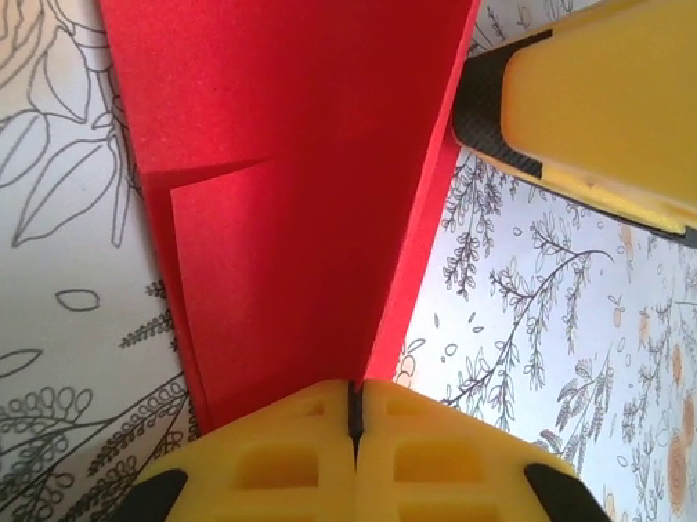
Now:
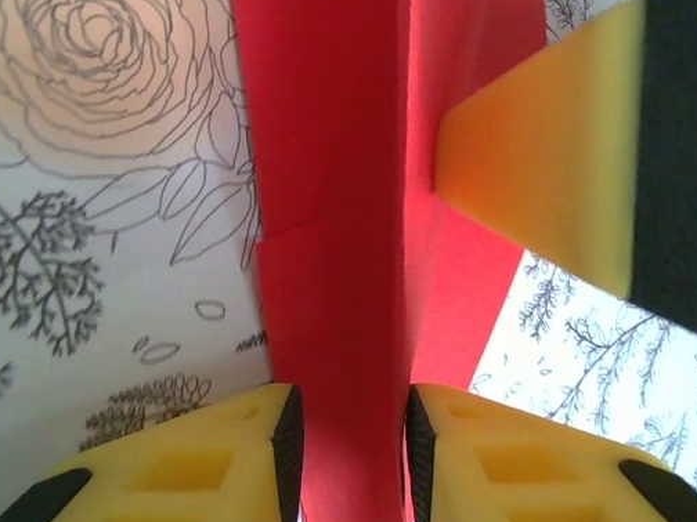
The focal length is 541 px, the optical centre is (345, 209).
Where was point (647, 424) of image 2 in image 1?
[578, 369]
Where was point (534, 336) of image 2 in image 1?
[461, 293]
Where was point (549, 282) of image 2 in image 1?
[468, 234]
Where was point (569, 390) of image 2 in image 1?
[502, 345]
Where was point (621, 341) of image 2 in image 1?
[543, 289]
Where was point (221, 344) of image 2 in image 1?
[100, 341]
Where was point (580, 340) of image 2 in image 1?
[505, 292]
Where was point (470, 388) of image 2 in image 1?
[404, 358]
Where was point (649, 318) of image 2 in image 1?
[564, 263]
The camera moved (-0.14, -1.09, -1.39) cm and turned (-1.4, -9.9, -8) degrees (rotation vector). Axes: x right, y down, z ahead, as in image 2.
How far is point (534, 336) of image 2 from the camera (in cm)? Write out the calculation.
Same point in image 1: (461, 293)
Lens distortion: small
Without the rotation = (461, 293) rotated by (1.4, 9.9, 8) degrees = (550, 306)
Parallax in y = 306 - 336 = -30 px
Pixels from centre = 306 - 209 = 97 px
Depth = (focal length * move down - pixels from centre * move ahead) / parallax = (541 * (-1.09) - 97 * (-1.39)) / (-30) = (-589.69 - (-134.83)) / (-30) = -454.86 / (-30) = 15.2 cm
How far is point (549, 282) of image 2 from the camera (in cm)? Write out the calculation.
Same point in image 1: (468, 234)
Lens distortion: small
Without the rotation = (468, 234) rotated by (1.4, 9.9, 8) degrees = (567, 246)
Parallax in y = 246 - 282 = -36 px
Pixels from centre = 246 - 209 = 37 px
Depth = (focal length * move down - pixels from centre * move ahead) / parallax = (541 * (-1.09) - 37 * (-1.39)) / (-36) = (-589.69 - (-51.43)) / (-36) = -538.26 / (-36) = 15.0 cm
